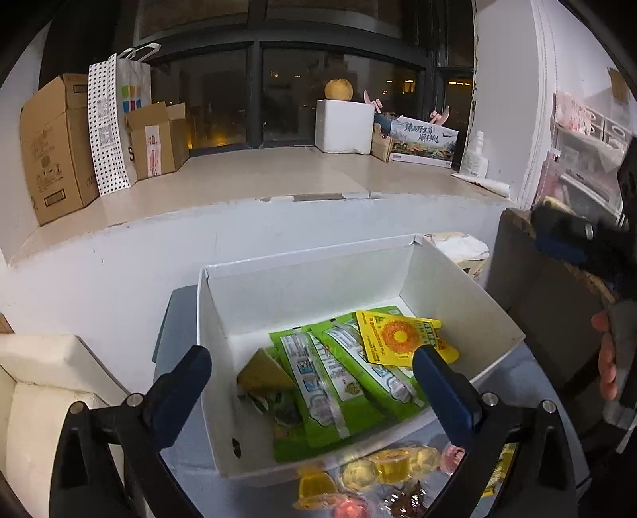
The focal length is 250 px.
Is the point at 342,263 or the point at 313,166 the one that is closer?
the point at 342,263

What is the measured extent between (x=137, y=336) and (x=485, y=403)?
0.64 metres

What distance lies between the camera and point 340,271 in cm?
30.7

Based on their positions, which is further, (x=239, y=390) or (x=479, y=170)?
(x=479, y=170)

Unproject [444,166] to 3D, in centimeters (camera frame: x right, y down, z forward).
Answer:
(48.1, -40.5, 74.7)

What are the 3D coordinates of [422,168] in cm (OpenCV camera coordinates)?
(34.0, -33.7, 66.4)

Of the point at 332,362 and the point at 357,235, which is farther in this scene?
the point at 357,235

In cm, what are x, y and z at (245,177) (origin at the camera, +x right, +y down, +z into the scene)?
(-14.4, -20.7, 47.4)

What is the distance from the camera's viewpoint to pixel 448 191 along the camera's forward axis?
489mm

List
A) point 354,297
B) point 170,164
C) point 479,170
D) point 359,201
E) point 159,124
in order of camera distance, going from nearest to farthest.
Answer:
point 354,297, point 359,201, point 159,124, point 170,164, point 479,170

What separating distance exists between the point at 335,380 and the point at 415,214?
37.9cm

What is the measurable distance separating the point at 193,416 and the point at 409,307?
0.34 meters

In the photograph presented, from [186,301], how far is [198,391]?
0.33 meters

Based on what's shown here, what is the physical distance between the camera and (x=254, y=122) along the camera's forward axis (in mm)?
720

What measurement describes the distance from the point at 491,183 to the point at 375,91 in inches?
22.42

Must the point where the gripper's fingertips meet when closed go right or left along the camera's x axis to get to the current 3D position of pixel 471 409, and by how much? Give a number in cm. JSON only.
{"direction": "right", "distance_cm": 5.1}

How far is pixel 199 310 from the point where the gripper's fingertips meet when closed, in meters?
0.12

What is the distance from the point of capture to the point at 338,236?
0.45 metres

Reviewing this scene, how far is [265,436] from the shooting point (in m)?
0.21

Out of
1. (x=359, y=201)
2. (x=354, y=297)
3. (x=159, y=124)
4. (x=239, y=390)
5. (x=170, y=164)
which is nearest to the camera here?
(x=239, y=390)

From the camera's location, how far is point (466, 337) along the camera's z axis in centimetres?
25.7

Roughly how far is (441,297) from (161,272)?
1.520ft

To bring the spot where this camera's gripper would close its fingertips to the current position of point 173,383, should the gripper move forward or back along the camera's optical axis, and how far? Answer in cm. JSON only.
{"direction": "back", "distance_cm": 5.7}

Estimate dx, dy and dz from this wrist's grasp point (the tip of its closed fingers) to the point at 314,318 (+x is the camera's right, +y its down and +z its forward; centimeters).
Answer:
(0.1, 2.3, 20.6)

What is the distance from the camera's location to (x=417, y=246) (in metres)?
0.33

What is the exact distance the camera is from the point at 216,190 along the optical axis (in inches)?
16.32

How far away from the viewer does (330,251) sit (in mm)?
285
